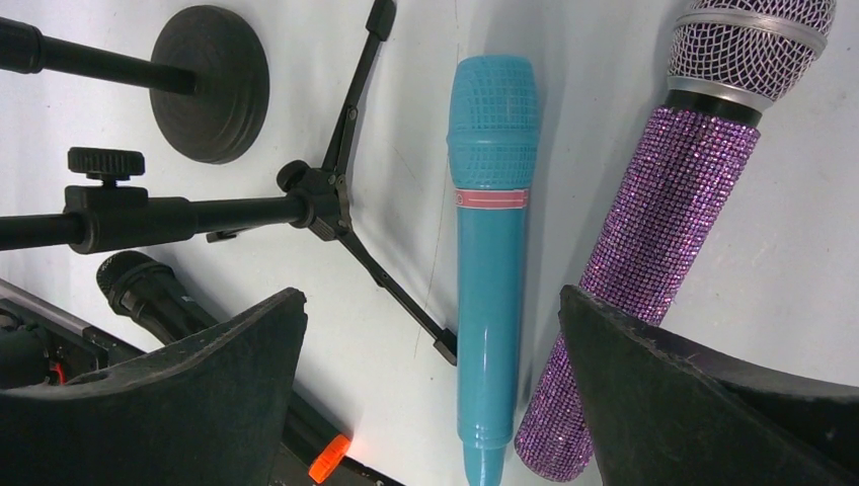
- How much further along its pointing direction must the tool tip go to reach the level of the small pink label? A rough figure will do. Use a full sentence.
- The forward offset of the small pink label from the gripper's fingertips along the tool axis is 67 millimetres.
- Work out how far left or right the glittery purple microphone at pixel (750, 43) is from the claw. A rough figure will do. Use a full sentence.
- The lateral shift required before the jaws line up with the glittery purple microphone at pixel (750, 43) is 111 millimetres to the right.
- What direction, left or right, puts the gripper in line with the cyan-blue microphone at pixel (493, 136)? Use a full sentence.
- In the photo, the cyan-blue microphone at pixel (493, 136) is found to the right of the gripper.
- Figure out whether the small pink label lies left or right of the hand. Use a full sentence.
- Measured against the claw, the small pink label lies right.
- For this image, determine the depth of the glittery purple microphone at pixel (750, 43). A rough figure will do. Use a full sentence.
- The range from the camera to the glittery purple microphone at pixel (750, 43) is 150 millimetres.
